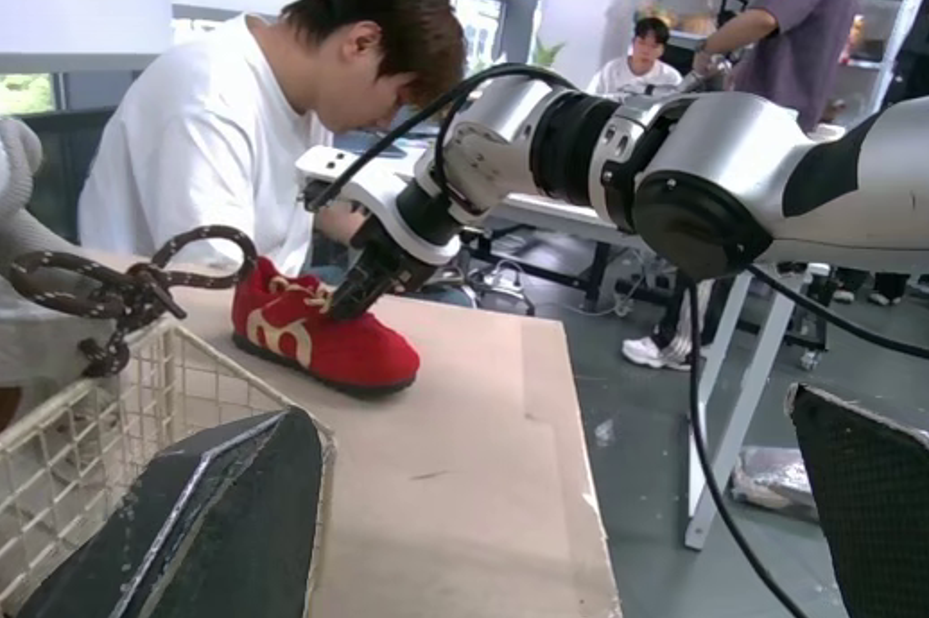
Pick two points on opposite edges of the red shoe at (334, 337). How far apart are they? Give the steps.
Actual size: about 14.5 cm
Opposite edges: (234, 296), (417, 371)
Size in the image = sqrt((417 - 234)^2 + (371 - 296)^2) = 198 px
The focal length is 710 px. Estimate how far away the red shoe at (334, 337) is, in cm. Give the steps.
Distance = focal length * actual size / size in the image = 710 * 14.5 / 198 = 52.0 cm
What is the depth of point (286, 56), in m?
0.924
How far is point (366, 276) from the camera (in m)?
0.486
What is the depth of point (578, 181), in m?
0.373
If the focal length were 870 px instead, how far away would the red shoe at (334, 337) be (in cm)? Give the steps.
Distance = focal length * actual size / size in the image = 870 * 14.5 / 198 = 63.7 cm
